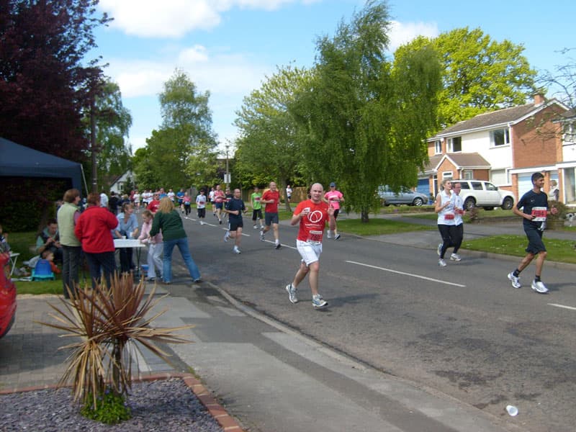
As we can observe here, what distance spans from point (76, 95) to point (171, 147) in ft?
195

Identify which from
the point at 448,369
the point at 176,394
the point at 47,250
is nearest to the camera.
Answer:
the point at 176,394

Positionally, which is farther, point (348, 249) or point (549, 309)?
point (348, 249)

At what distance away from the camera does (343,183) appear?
84.4 feet

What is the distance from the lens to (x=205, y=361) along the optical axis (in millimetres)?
6156

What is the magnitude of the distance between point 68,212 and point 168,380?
500cm

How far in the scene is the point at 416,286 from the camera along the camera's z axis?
36.3 feet

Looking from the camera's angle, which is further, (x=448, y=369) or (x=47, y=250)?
(x=47, y=250)

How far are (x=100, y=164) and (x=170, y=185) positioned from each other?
23553 millimetres

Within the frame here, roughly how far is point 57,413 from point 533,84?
14.6m

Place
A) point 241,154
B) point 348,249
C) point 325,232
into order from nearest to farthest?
point 348,249 → point 325,232 → point 241,154

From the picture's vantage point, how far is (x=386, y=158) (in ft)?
82.1

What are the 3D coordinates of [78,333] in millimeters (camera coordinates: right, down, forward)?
(-1476, 825, 4141)

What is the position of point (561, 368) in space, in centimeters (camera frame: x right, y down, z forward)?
(281, 156, 603)

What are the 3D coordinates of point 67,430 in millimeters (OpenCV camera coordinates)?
(-1528, 1483, 4062)

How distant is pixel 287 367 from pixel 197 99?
71.0 metres

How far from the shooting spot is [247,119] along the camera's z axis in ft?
139

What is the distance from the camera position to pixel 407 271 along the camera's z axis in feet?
42.5

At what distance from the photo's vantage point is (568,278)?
12.1m

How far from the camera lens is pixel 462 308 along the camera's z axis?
29.6ft

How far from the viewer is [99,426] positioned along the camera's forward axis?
162 inches

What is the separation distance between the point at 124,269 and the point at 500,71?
5310 centimetres

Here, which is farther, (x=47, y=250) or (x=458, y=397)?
(x=47, y=250)
